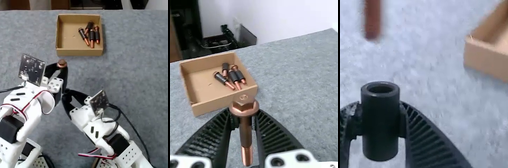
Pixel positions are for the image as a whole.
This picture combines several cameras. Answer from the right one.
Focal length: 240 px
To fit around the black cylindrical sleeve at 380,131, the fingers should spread 1.9 cm.
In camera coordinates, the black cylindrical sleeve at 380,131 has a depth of 11.2 cm.
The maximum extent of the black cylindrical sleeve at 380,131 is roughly 3.9 cm.
